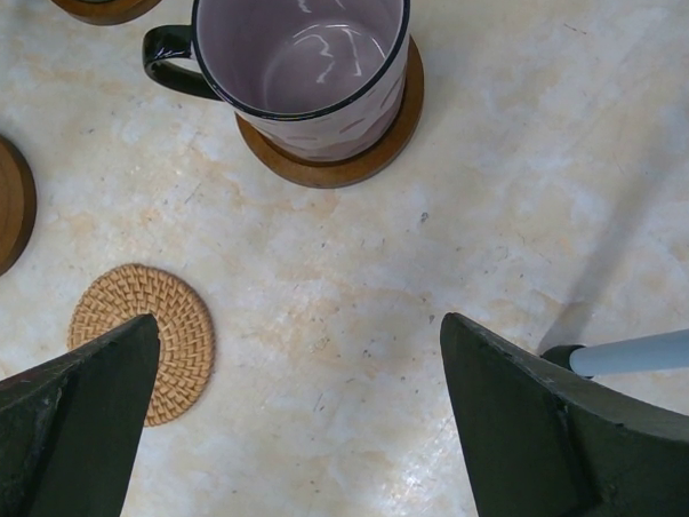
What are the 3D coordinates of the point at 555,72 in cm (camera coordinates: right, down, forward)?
(11.4, -10.1, 27.3)

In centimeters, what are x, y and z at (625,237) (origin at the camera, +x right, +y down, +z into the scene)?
(14.6, -1.1, 26.6)

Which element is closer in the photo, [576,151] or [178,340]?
[576,151]

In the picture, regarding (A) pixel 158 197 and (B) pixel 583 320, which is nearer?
(B) pixel 583 320

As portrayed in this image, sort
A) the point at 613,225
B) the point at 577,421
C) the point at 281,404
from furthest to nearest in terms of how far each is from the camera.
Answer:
1. the point at 281,404
2. the point at 613,225
3. the point at 577,421

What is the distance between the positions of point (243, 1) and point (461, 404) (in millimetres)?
196

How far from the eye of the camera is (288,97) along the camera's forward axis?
0.28m

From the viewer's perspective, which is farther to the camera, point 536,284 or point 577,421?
point 536,284

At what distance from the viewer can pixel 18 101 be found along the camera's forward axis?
0.32m

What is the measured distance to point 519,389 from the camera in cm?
9.9

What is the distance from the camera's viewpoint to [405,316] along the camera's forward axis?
0.919 ft

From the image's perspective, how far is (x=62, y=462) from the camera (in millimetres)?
85

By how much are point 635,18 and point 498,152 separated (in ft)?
0.32

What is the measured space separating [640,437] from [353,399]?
0.742ft

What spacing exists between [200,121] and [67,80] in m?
0.10

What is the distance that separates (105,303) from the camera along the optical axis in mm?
300

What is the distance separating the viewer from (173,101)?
303 mm

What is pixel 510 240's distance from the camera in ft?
0.90

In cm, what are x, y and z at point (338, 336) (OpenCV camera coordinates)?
(-0.4, 4.5, 28.5)

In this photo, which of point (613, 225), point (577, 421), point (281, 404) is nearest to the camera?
point (577, 421)

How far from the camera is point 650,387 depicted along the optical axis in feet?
0.86

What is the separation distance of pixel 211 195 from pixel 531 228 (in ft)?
0.61

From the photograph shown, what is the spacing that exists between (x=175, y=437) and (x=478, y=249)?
0.21 meters
